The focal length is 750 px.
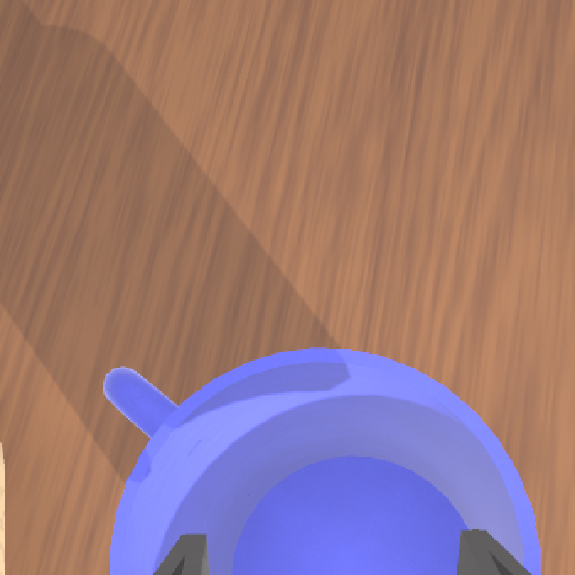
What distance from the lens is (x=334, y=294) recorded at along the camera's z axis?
27.1cm

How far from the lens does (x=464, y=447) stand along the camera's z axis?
161 millimetres

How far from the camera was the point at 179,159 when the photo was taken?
0.307 meters

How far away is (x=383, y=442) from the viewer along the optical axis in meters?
0.216

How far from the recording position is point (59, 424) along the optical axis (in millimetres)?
267

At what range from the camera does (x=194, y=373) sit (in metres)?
0.267

